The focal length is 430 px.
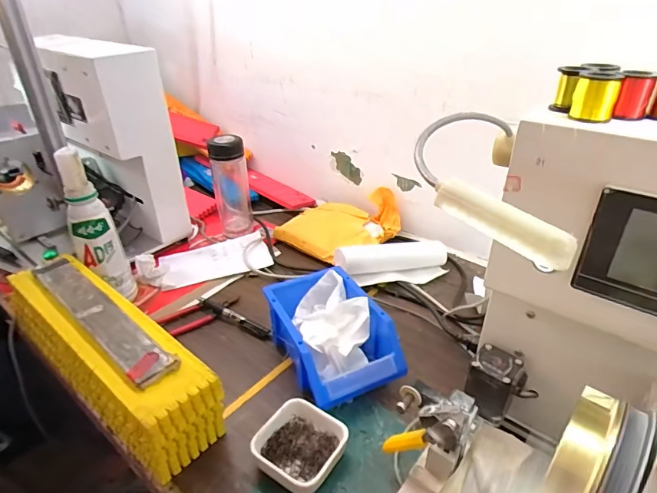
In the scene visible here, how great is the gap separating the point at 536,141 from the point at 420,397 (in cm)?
22.4

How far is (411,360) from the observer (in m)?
0.579

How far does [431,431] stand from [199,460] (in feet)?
0.834

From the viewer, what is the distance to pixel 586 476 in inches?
9.52

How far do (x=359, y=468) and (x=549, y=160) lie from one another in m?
0.346

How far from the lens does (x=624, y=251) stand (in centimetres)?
30.1

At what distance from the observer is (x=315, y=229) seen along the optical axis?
0.812 meters

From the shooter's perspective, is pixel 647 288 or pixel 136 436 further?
pixel 136 436

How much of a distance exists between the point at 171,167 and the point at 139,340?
0.375 meters

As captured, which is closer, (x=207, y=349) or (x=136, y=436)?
(x=136, y=436)

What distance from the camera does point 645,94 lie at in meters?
0.302

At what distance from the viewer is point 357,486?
429 millimetres

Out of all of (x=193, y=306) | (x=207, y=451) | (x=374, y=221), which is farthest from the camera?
(x=374, y=221)

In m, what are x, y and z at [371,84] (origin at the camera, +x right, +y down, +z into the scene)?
(0.080, -0.304, 0.799)

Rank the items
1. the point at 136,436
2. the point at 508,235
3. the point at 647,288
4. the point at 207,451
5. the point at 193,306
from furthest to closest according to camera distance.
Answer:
the point at 193,306 > the point at 207,451 > the point at 136,436 > the point at 647,288 > the point at 508,235

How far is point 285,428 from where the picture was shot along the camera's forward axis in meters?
0.471

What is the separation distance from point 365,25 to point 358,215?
35.0 centimetres

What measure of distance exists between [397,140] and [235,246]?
0.362 meters

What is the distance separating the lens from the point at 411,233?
0.839 meters

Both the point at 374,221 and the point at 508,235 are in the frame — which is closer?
the point at 508,235

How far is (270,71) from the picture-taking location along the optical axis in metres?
0.920

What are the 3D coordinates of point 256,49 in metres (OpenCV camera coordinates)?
(-0.157, -0.431, 0.935)

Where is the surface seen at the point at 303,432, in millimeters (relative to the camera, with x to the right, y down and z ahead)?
(-27, 204, 469)
